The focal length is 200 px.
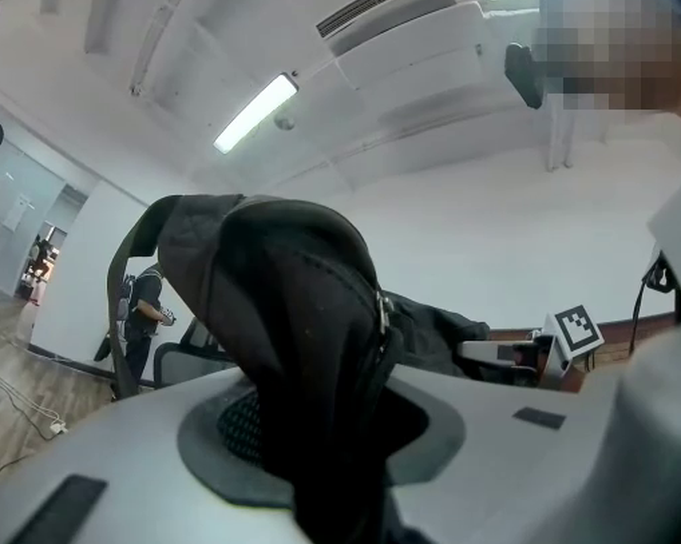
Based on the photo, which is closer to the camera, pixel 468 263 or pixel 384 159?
pixel 468 263

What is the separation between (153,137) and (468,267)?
150.19 inches

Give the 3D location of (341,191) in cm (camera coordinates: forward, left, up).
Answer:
(258.6, -3.3, 107.5)

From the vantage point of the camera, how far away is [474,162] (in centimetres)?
174.2

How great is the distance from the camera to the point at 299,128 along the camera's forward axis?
192.2cm

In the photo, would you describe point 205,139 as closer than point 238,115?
No

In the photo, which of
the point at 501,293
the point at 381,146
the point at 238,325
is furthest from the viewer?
the point at 381,146

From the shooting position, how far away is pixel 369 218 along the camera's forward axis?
2149mm

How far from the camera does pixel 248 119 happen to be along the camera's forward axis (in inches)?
56.72

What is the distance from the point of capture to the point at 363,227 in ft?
7.049

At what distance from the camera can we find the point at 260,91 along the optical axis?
1.206 m

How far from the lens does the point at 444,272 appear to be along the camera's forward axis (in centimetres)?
156.4

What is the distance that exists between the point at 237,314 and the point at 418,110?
228.3 centimetres

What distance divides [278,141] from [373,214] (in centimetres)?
145.9

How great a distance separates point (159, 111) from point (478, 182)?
12.882 feet

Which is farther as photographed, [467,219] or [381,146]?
[381,146]

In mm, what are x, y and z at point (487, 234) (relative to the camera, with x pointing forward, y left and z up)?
(1479, -1210, 290)

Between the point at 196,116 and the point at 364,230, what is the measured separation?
104.65 inches

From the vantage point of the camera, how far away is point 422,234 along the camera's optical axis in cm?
177.8

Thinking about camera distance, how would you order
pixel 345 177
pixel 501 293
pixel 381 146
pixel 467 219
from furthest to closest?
pixel 345 177 > pixel 381 146 > pixel 467 219 > pixel 501 293

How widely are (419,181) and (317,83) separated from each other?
142.0 cm

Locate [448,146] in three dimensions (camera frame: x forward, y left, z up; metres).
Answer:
(1.719, -1.116, 1.231)

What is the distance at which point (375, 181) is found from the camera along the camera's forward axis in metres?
2.320
